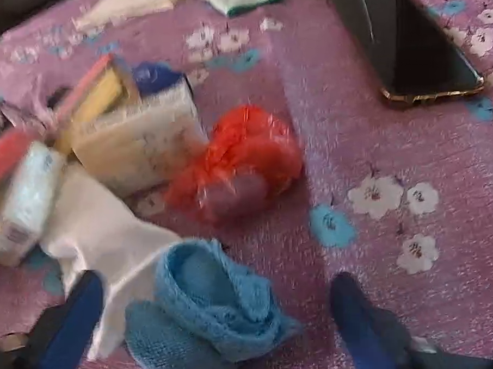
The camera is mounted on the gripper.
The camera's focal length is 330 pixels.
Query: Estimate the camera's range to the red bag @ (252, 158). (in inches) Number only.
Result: 5.8
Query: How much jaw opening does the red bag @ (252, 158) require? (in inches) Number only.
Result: 1.5
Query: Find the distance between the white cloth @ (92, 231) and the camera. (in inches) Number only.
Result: 5.7
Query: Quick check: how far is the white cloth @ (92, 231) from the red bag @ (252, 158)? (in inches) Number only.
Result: 3.1
